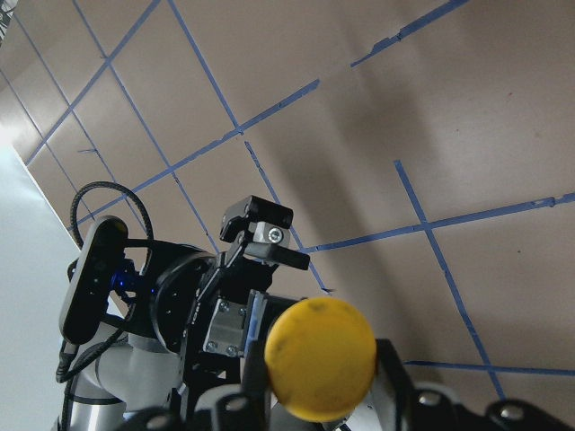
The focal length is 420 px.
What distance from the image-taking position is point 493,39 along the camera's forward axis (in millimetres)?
423

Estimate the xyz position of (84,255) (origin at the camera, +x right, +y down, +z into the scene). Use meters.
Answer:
(-0.139, 0.028, 0.277)

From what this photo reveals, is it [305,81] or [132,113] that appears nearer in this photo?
[305,81]

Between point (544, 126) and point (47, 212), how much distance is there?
1.403 metres

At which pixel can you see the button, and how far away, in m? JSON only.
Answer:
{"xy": [321, 361], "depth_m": 0.139}

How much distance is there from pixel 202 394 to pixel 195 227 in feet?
2.336

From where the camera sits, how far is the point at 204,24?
631 millimetres

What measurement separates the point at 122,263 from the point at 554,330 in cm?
53.2

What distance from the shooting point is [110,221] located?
28.2cm

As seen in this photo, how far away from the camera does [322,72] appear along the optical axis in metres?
0.552

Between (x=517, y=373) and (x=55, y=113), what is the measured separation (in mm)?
1130

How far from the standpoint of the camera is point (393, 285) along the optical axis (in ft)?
2.150

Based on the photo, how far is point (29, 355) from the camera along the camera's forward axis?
1225 mm

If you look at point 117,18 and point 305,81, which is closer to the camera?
point 305,81

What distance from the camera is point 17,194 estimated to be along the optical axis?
1312 mm

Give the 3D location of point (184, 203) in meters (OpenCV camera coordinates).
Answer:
(-0.231, -0.021, 0.888)

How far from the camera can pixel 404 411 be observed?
11.5 centimetres

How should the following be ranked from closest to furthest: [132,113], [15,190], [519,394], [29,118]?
[519,394] → [132,113] → [29,118] → [15,190]
